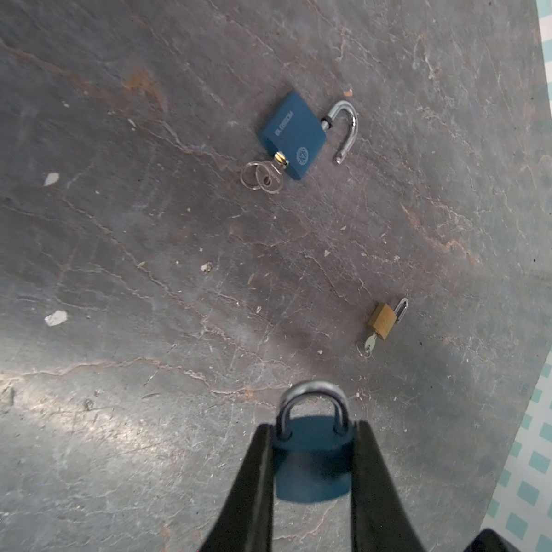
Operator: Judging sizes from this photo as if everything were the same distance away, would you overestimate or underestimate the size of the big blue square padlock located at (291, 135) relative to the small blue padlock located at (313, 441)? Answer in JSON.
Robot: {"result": "underestimate"}
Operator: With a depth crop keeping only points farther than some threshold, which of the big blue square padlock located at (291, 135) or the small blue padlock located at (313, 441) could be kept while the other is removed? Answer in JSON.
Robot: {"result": "the big blue square padlock"}
